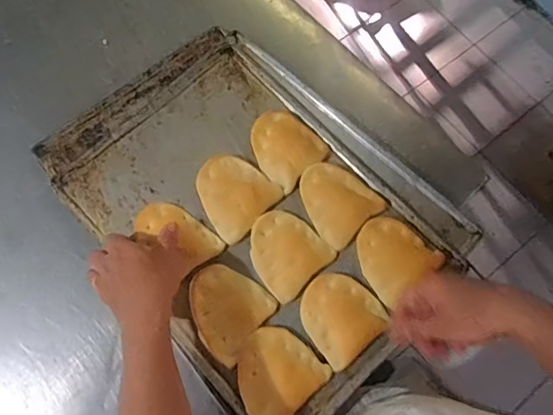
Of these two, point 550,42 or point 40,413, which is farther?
point 550,42

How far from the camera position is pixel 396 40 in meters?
1.751

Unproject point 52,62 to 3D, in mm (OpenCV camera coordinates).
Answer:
(-340, -221, 714)

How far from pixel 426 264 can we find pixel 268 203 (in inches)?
8.27

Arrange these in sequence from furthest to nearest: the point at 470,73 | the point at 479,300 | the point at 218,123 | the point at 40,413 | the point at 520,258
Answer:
the point at 470,73 → the point at 520,258 → the point at 218,123 → the point at 40,413 → the point at 479,300

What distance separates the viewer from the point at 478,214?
60.91 inches

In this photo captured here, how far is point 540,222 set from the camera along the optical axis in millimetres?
1585

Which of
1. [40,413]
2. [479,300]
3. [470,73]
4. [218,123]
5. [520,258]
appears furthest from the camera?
[470,73]

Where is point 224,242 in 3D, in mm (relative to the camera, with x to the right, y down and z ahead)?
(-67, 45, 615)

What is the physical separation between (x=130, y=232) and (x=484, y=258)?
1170 mm

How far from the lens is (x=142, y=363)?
17.86 inches

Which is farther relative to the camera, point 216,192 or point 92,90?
point 92,90

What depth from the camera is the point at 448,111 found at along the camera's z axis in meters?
1.700

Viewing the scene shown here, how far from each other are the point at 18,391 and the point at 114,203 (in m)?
0.253

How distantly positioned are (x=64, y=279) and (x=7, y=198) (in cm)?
14.8

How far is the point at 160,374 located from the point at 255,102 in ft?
1.281

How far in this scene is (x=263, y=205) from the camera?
629 millimetres

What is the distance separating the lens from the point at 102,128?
2.182ft

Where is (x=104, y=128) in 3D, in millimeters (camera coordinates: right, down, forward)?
(-242, -112, 665)

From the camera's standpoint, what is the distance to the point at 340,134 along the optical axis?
2.227 feet

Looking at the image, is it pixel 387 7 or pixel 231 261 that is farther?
pixel 387 7

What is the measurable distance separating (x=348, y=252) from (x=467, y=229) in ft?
0.512
